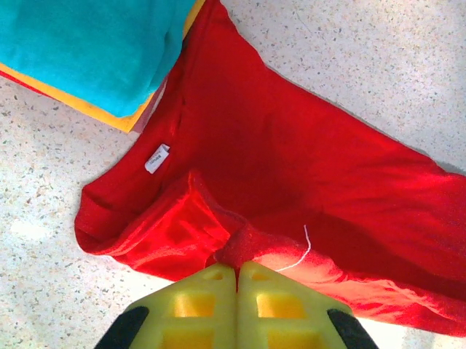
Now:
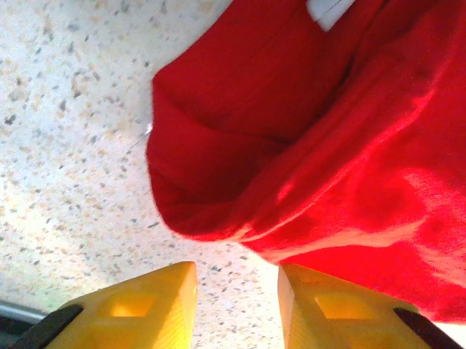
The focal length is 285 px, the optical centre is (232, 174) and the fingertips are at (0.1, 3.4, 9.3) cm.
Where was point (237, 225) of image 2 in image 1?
[115, 247]
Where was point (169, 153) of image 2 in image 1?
[86, 220]
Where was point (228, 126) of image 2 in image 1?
[115, 208]
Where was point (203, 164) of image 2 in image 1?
[104, 223]
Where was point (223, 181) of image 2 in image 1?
[112, 230]
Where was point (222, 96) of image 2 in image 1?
[112, 196]
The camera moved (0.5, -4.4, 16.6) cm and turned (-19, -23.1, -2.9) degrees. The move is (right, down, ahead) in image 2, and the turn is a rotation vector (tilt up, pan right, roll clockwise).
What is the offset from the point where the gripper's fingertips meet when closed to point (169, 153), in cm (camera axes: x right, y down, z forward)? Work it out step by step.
Same point in image 1: (86, 220)
Lens distortion: small
Without the rotation = (86, 220) rotated by (19, 23.1, 2.9) degrees = (213, 120)
Disparity in x = 213 - 169 = 44 px
Pixels from centre = 213 - 232 = -19 px
Depth = (focal length * move right - pixels from centre * move ahead) / disparity = (285 * 0.5 - (-19) * 16.6) / 44 = (142.5 - (-315.4)) / 44 = 457.9 / 44 = 10.4 cm
Right of the camera = (x - centre x) * depth / focal length = (169 - 232) * 10.4 / 285 = -2.3 cm
Down from the camera = (y - centre y) * depth / focal length = (153 - 174) * 10.4 / 285 = -0.8 cm
From the fingertips = (right, down, depth) - fingertips = (-2.3, -0.8, 10.4) - (0.1, 3.4, 9.3) = (-2.4, -4.2, 1.1) cm
Between the fingers? no
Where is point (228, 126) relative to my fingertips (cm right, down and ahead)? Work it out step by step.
Same point in image 1: (115, 208)
Lens distortion: small, but the parallax is too slight for a reliable depth
Estimated depth: about 9.9 cm
Right of the camera = (x - centre x) * depth / focal length = (228 - 232) * 9.9 / 285 = -0.1 cm
Down from the camera = (y - centre y) * depth / focal length = (126 - 174) * 9.9 / 285 = -1.7 cm
From the fingertips = (right, down, depth) - fingertips = (-0.1, -1.7, 9.9) - (0.1, 3.4, 9.3) = (-0.2, -5.1, 0.6) cm
Between the fingers? no
